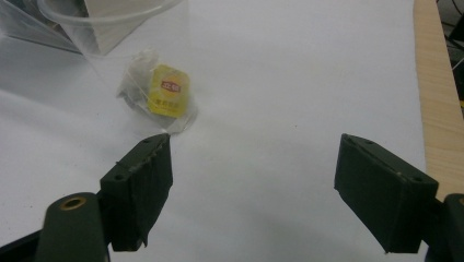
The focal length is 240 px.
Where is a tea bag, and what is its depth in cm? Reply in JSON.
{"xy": [165, 92], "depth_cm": 16.2}
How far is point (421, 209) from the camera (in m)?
0.07
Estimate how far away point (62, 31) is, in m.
0.20
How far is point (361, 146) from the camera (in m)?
0.09
